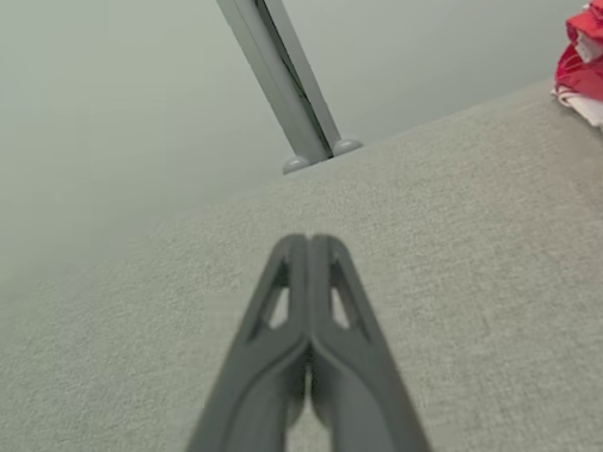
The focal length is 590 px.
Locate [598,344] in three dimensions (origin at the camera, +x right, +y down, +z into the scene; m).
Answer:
(0.107, 0.042, 0.208)

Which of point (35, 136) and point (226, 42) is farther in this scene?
point (35, 136)

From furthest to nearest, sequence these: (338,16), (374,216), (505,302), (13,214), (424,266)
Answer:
1. (13,214)
2. (338,16)
3. (374,216)
4. (424,266)
5. (505,302)

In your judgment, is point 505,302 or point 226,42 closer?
point 505,302

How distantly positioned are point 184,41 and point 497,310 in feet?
1.77

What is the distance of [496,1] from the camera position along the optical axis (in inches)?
24.50

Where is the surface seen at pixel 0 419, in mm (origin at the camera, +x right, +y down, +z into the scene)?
(-165, 106, 324)

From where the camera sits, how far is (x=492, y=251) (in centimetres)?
26.9

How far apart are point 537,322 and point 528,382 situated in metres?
0.03

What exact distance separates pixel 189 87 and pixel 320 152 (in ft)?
0.59

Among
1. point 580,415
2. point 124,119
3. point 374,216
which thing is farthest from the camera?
point 124,119

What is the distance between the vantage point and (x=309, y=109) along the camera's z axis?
0.72 metres

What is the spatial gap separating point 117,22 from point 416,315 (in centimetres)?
55.2

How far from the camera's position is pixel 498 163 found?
32.8cm

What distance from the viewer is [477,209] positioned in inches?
11.82

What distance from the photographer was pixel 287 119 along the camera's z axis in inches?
28.40

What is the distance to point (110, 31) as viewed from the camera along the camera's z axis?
0.67m

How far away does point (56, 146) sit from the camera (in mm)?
756

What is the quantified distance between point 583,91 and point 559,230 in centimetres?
11.4

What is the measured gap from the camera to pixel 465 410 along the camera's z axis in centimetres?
20.9

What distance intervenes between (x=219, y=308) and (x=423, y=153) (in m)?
0.17

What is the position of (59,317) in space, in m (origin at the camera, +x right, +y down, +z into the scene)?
(-0.162, 0.061, 0.395)

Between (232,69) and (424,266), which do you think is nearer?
(424,266)
